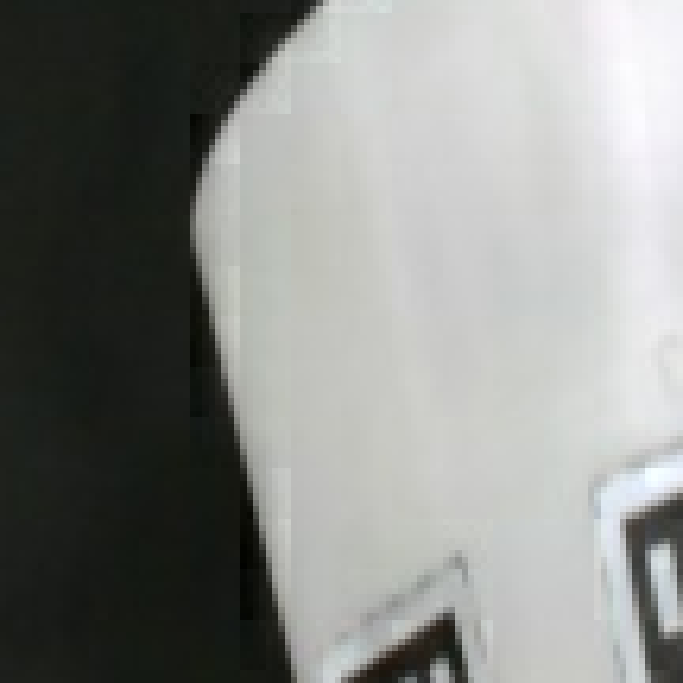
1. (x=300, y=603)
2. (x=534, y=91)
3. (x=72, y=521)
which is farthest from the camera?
(x=72, y=521)

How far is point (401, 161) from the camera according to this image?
0.352ft

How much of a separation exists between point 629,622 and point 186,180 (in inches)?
4.68

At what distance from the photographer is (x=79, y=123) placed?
7.99 inches

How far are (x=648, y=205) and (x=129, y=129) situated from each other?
124 mm

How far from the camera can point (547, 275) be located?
0.10m

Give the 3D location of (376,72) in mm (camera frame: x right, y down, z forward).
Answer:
(4, -16, 108)

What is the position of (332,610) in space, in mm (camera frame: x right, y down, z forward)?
(-1, 18, 120)

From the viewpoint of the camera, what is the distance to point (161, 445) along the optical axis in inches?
7.41

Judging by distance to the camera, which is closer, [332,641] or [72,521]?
[332,641]

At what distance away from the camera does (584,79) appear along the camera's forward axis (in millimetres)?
104

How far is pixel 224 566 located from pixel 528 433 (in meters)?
0.09

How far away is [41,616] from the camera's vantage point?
184 mm

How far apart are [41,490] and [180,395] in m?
0.03

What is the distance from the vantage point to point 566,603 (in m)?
0.10

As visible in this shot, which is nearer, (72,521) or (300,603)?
(300,603)

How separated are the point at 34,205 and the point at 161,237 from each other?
26mm

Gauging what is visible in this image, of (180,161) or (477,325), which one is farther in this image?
(180,161)

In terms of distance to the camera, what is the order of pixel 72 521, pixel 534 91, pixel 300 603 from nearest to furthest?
pixel 534 91
pixel 300 603
pixel 72 521

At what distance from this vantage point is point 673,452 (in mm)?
103

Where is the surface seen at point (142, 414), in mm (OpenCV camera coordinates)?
(-37, 8, 190)

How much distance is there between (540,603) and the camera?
0.10 meters

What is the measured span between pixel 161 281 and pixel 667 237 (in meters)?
0.11
